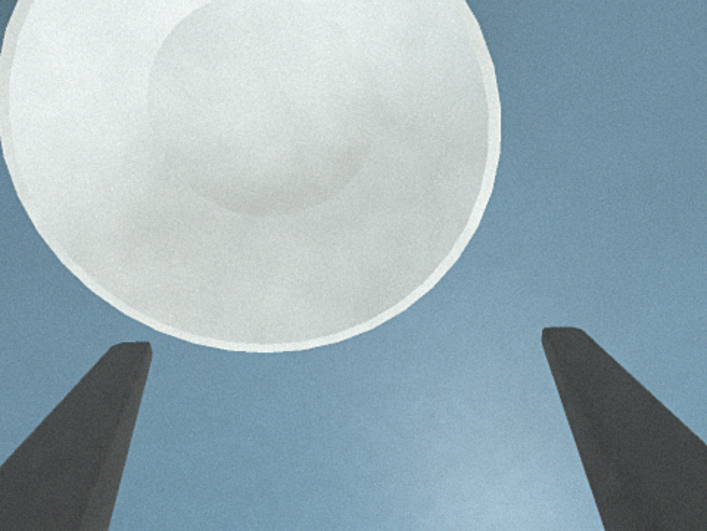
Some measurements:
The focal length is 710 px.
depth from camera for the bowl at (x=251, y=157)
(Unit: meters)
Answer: Depth: 0.212 meters.
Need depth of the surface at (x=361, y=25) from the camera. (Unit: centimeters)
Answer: It's roughly 19.0 centimeters from the lens.
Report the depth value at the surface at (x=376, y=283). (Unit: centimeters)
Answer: I'd say 20.8 centimeters.
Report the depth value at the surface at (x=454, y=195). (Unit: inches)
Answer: Roughly 7.6 inches.
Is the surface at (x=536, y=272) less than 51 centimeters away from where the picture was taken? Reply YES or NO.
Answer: YES.
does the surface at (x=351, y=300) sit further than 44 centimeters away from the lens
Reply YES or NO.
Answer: NO.
